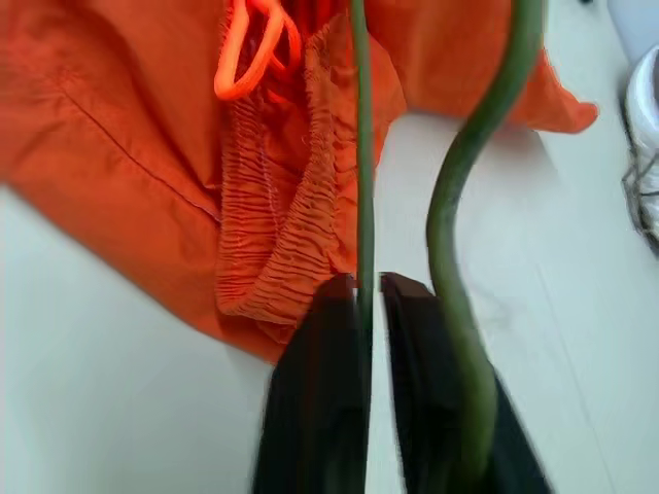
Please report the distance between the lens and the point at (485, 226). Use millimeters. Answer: Depth: 286mm.
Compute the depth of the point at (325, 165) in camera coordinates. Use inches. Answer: It's about 5.4in away.
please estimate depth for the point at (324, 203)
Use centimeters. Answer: Its depth is about 13.6cm.
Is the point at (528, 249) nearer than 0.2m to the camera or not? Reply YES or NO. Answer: NO
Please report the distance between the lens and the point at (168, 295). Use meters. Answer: Depth: 0.150m.
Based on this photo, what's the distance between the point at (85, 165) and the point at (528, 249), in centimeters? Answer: Around 29.8cm.
